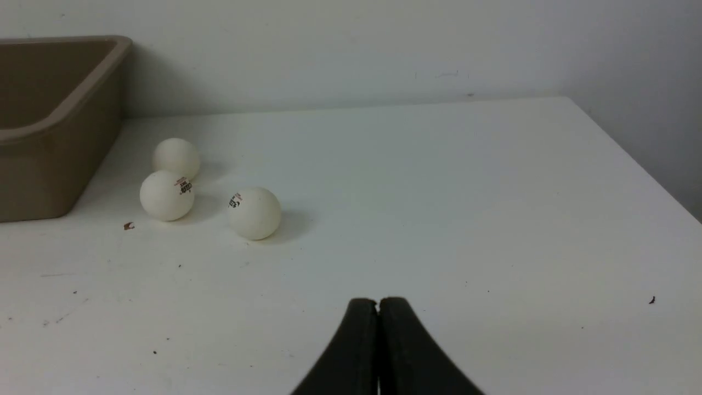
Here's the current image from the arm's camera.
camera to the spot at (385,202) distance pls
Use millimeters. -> Roughly 430mm from the viewpoint.
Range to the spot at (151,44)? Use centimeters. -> The camera is 53.2cm from the spot at (151,44).
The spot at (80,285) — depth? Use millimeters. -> That's 355mm.
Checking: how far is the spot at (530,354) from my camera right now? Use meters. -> 0.300m or so.
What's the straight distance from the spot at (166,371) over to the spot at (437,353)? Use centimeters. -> Approximately 25.2cm.
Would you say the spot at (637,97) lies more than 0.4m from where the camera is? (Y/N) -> Y
